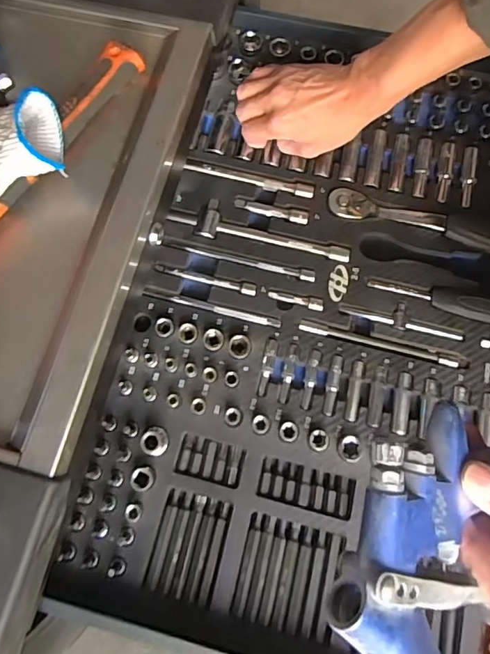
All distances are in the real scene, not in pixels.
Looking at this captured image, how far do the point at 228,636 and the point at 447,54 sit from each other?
0.469 metres

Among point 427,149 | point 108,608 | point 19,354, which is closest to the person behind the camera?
point 19,354

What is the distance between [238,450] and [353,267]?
0.193m

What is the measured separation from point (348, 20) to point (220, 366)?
61.03 inches

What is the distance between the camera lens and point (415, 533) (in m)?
0.253

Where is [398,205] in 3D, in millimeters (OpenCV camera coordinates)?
(153, -121, 493)

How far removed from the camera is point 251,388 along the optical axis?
1.552 ft

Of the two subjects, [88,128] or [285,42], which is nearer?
[88,128]

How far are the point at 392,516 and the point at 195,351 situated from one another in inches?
10.39

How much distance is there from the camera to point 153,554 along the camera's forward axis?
0.463 metres

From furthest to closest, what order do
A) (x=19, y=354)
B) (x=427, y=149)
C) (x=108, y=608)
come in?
(x=427, y=149), (x=108, y=608), (x=19, y=354)

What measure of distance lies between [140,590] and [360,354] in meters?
0.256

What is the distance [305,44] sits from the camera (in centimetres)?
52.0

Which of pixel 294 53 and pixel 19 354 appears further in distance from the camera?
pixel 294 53

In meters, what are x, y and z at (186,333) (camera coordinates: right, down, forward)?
(-0.053, 0.002, 0.479)

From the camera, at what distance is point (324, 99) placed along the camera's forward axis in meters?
0.422

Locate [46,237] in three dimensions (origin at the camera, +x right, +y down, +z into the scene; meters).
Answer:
(-0.160, -0.073, 0.412)

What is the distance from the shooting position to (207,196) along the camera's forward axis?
1.638 feet

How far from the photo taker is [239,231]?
19.55 inches

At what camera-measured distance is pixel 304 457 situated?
468 mm

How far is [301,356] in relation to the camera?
476 mm

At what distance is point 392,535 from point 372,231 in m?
0.309
